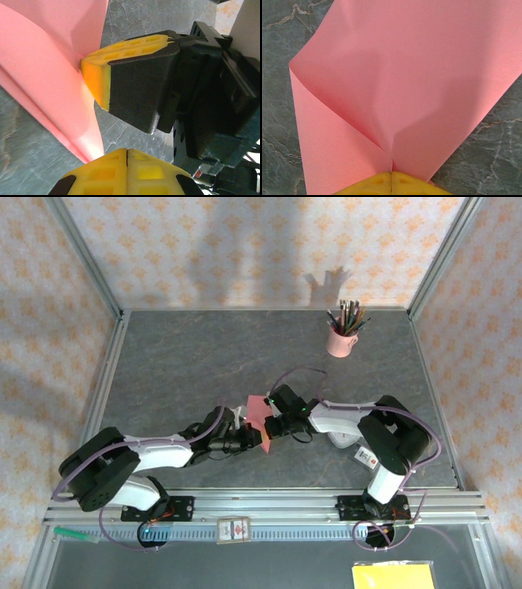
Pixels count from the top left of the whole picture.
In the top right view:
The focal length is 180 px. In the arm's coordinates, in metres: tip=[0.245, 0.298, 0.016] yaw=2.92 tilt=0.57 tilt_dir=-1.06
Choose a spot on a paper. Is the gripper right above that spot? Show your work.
Paper: at (405, 70)
Where the gripper would land: (394, 179)
Offset right in the image ≈ 0.006 m
Offset up in the image ≈ 0.055 m
Image right, in the arm's axes = (cos(yaw), sin(yaw)) = (cos(2.92), sin(2.92)) = (-0.976, 0.220)
Image up, in the arm's axes = (-sin(yaw), cos(yaw)) = (-0.220, -0.976)
Move = offset right × image right + offset up × image up = 0.006 × (-0.976, 0.220) + 0.055 × (-0.220, -0.976) = (-0.018, -0.052) m
Goal = tip + move = (0.245, 0.298) + (-0.018, -0.052) = (0.227, 0.246) m
Distance to move = √((-0.018)² + (-0.052)²) = 0.055 m
Lined up (within 0.02 m)? 0.055 ≥ 0.02, so no
